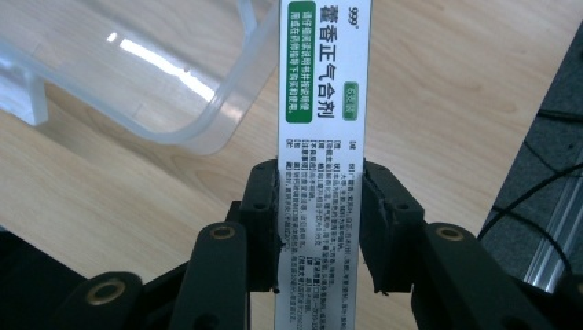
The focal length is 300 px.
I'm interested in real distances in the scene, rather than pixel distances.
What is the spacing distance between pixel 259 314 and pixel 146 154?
185 mm

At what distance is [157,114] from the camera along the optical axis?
0.29 meters

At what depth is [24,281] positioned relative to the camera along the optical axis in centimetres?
30.9

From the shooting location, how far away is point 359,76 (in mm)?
93

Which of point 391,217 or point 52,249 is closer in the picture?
point 391,217

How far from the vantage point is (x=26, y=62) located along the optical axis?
20.1 centimetres

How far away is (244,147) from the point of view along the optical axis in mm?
294

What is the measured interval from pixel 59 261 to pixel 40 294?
0.07 m

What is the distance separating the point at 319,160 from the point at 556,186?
1.25 meters

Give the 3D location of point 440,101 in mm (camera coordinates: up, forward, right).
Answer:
(66, 307, 155)

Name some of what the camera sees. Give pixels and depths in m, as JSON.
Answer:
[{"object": "green-and-white medicine box", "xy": [323, 138], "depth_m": 0.095}]

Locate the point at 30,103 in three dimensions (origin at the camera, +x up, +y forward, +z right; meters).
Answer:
(0.045, 0.220, -0.193)

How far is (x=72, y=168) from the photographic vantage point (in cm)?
28.5

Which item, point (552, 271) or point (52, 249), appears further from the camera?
point (552, 271)

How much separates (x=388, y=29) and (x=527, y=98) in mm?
163

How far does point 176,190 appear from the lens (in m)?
0.29

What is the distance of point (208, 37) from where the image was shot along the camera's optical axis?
1.001 ft

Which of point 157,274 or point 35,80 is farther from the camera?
point 157,274
